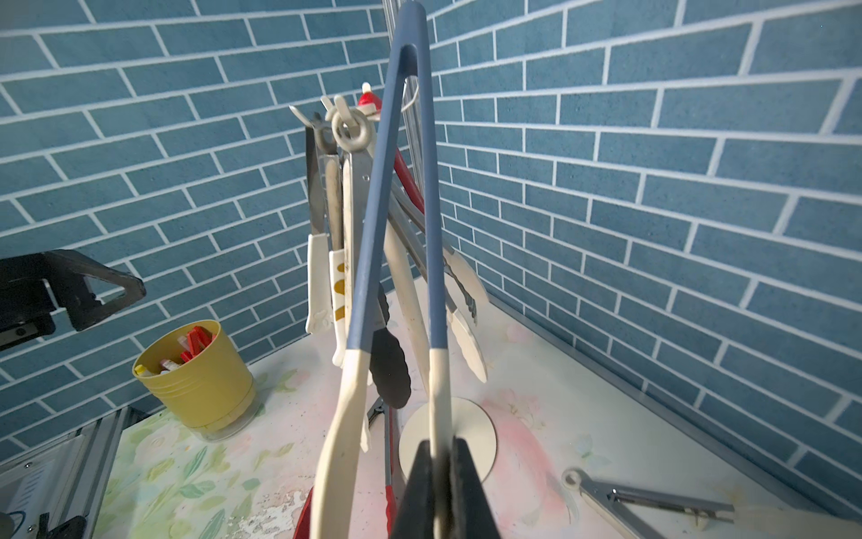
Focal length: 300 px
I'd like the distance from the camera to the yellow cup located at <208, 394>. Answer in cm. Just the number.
46.4
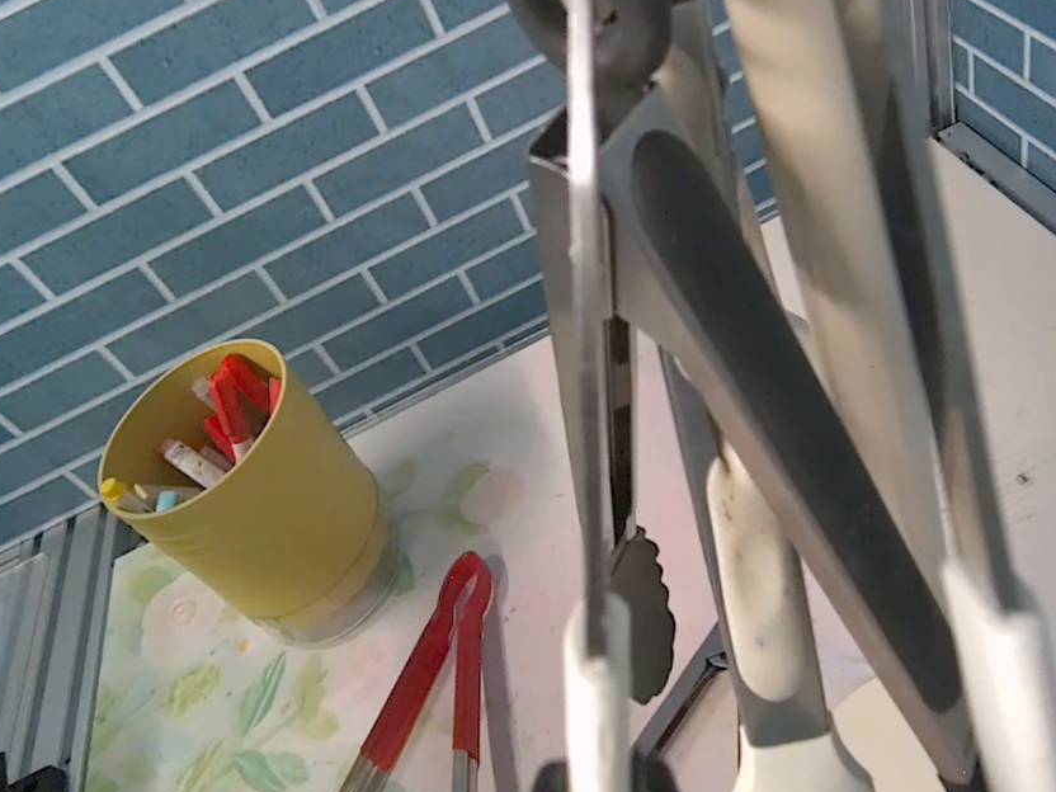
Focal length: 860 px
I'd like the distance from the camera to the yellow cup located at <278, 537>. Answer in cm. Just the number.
48.2
